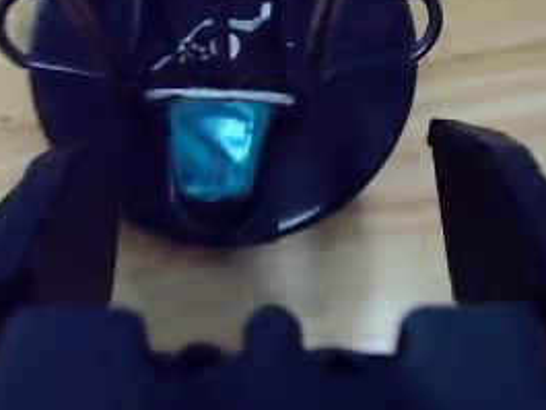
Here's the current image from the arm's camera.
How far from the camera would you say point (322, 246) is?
17.5 cm
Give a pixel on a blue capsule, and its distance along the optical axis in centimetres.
(215, 147), 14.2 cm
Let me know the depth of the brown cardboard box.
This photo doesn't show any brown cardboard box.
